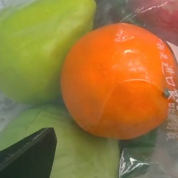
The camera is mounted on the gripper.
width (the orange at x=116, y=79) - 2.7 inches
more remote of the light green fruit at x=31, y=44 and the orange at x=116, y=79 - the light green fruit
